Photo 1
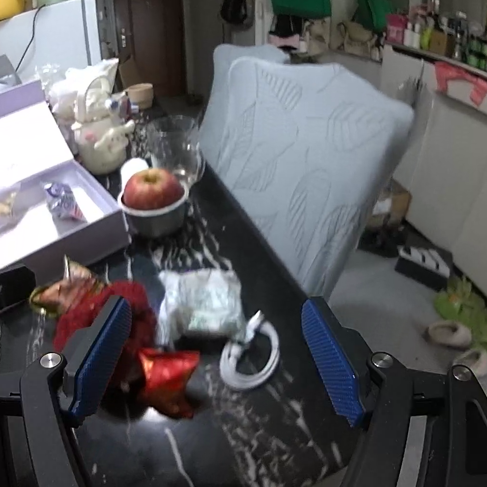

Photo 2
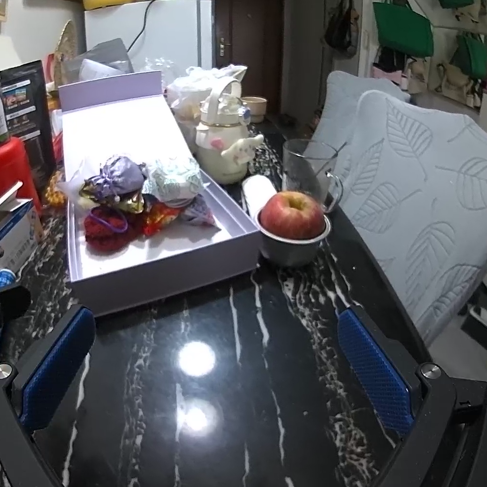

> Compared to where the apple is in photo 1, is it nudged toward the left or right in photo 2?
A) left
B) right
B
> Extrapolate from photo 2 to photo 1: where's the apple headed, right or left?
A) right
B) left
B
